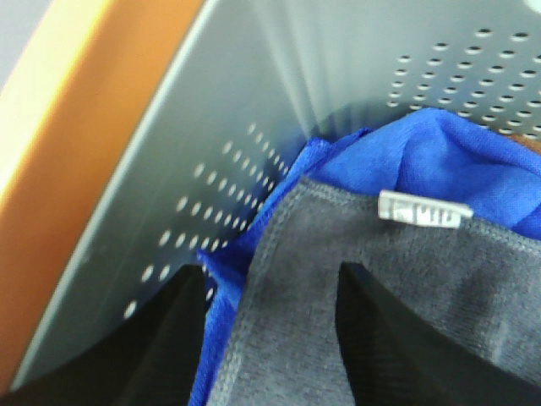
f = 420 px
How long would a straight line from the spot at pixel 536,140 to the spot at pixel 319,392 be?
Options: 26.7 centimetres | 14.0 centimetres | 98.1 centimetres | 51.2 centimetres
14.0 centimetres

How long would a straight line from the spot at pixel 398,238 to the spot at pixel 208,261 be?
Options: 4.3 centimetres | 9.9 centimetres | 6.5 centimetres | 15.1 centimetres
6.5 centimetres

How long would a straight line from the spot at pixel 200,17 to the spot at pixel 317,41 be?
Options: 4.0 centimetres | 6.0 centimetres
6.0 centimetres

